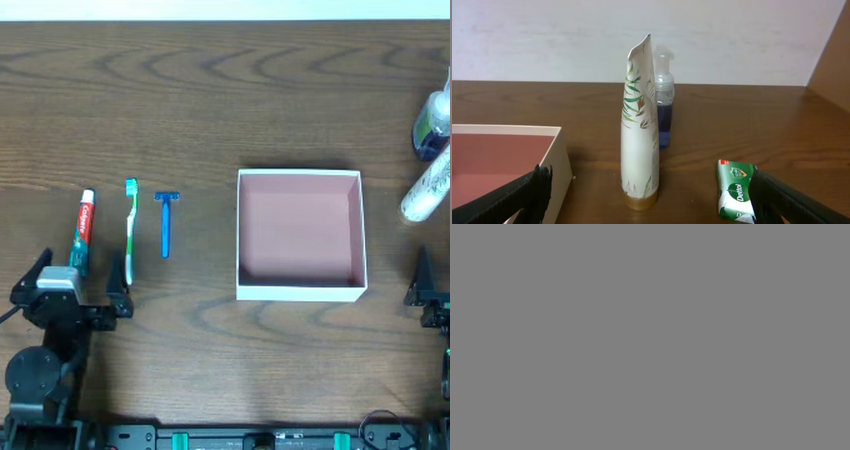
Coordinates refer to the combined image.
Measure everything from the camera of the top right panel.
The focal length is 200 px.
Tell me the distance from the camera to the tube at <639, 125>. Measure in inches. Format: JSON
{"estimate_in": 8}

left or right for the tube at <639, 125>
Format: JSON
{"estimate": "left"}

